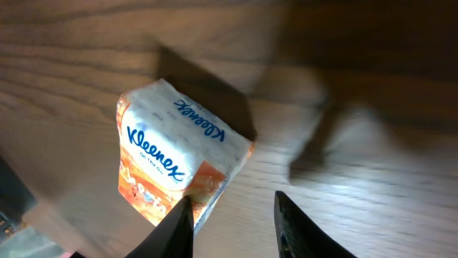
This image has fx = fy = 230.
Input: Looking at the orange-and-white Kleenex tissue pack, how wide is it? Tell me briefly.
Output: About 51 mm.
